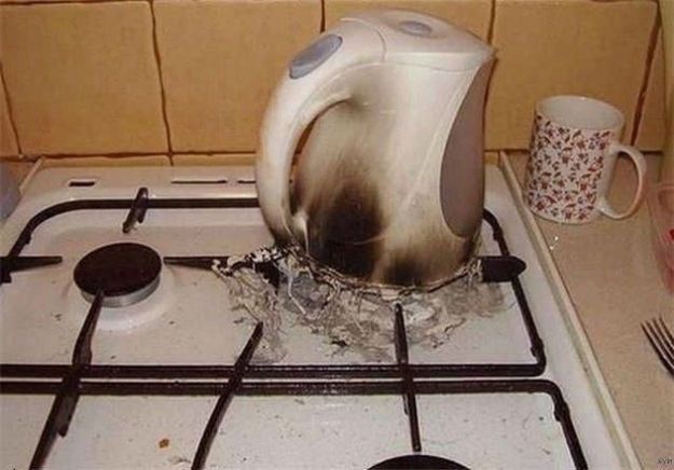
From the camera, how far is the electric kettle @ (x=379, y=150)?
It's 33.9 inches away.

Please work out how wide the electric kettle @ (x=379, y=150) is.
Maybe 8.2 inches.

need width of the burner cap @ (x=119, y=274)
Looks like 2.8 inches.

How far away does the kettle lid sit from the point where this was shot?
I'd say 33.3 inches.

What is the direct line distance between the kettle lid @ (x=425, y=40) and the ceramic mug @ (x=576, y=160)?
Just about 7.9 inches.

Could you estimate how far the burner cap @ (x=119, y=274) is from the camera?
Roughly 37.4 inches.

